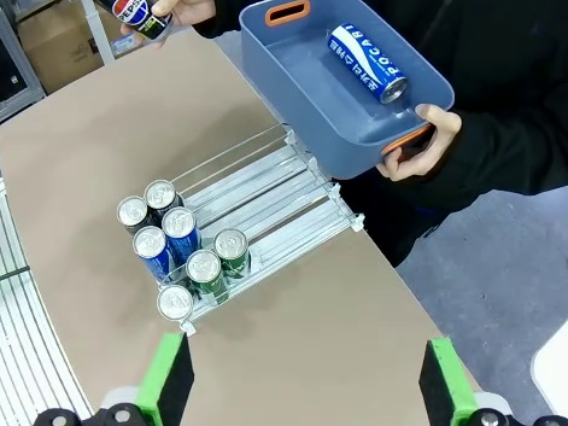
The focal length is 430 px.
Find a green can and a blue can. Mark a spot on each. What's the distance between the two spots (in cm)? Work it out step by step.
Green can: pixel (232, 245), depth ≈ 63.8 cm
Blue can: pixel (350, 45), depth ≈ 59.8 cm
Difference in the image plane ≈ 34.3 cm
Depth difference = 63.8 - 59.8 = 4.0 cm
Total distance = √(difference in the image plane² + depth difference²) = √(34.3² + 4.0²) = 34.5 cm
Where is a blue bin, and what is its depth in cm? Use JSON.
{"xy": [293, 52], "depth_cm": 64.4}
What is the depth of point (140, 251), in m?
0.625
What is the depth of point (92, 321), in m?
0.711
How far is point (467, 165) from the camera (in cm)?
54.3
